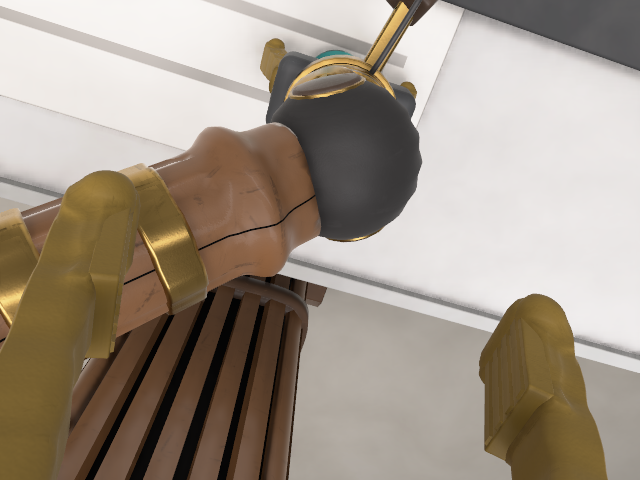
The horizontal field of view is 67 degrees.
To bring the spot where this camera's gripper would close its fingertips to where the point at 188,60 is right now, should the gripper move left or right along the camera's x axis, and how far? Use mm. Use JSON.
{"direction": "left", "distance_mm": 118}

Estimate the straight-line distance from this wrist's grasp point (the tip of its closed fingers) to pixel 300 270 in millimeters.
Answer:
386

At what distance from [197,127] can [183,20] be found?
0.092 meters

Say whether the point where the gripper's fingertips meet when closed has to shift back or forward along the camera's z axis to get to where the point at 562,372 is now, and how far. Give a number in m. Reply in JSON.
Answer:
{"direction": "back", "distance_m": 0.025}

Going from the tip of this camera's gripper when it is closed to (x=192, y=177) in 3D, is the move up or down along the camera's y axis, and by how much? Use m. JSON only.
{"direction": "up", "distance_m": 0.032}

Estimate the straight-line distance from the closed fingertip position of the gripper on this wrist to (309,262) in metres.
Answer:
0.394

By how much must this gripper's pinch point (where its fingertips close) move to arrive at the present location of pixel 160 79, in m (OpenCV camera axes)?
(-0.145, -0.156, 0.305)

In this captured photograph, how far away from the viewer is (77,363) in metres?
0.087

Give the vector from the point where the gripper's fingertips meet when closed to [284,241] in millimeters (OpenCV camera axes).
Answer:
(-14, -10, 44)

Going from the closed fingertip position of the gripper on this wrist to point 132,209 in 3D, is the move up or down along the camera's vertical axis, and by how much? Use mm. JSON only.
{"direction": "up", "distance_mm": 18}

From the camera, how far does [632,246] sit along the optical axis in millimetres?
508

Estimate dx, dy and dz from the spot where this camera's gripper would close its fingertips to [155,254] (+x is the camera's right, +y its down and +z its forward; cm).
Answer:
(-5.4, -0.6, 2.1)

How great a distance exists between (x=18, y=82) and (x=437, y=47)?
1.244 feet

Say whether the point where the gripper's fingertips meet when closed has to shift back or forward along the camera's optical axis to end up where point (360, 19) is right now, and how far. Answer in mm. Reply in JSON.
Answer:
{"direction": "forward", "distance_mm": 277}

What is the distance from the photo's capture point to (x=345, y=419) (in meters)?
1.733

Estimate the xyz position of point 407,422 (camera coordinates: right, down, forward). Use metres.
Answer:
(0.311, 0.649, 1.730)

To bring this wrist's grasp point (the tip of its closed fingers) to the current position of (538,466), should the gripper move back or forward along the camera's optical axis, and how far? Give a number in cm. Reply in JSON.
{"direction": "back", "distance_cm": 4.1}

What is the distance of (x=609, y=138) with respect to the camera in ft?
1.496

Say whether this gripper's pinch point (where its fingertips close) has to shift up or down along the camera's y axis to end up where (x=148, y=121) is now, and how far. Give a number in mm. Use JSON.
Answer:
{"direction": "up", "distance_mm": 122}
